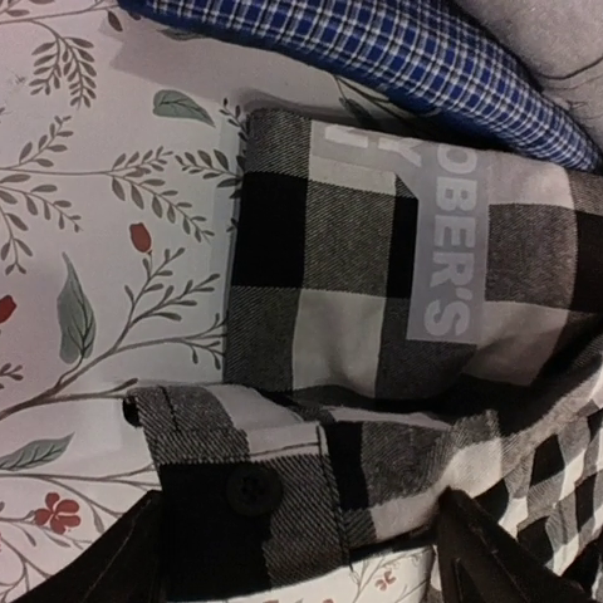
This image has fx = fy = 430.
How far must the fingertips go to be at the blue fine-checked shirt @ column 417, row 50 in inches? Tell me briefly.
5.0 inches from the fingertips.
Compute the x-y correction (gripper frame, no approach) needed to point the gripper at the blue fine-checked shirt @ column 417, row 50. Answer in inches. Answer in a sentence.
It's 1.3 inches right and 4.1 inches up in the gripper's frame.
